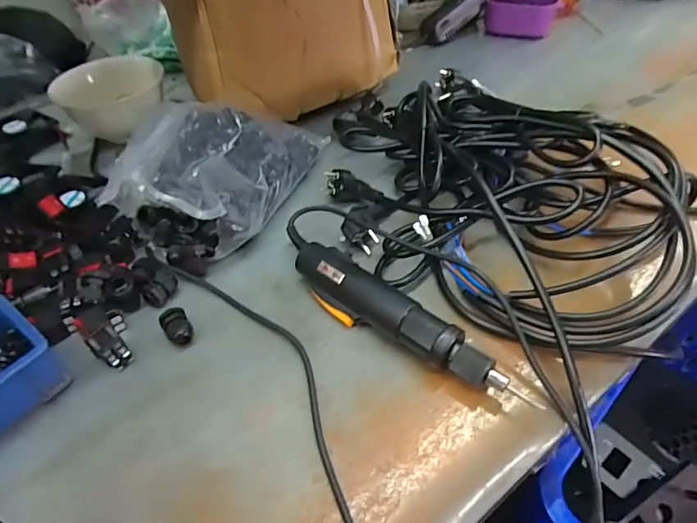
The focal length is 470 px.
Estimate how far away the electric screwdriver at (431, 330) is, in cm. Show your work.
Edge pixels: (298, 250), (545, 408)
Physical span across the line of sight ≈ 25.7 cm
Span in pixels = sqrt((545 - 298)^2 + (408 - 250)^2) = 293 px
Distance from the camera = focal length * physical span / span in pixels = 470 * 25.7 / 293 = 41.2 cm
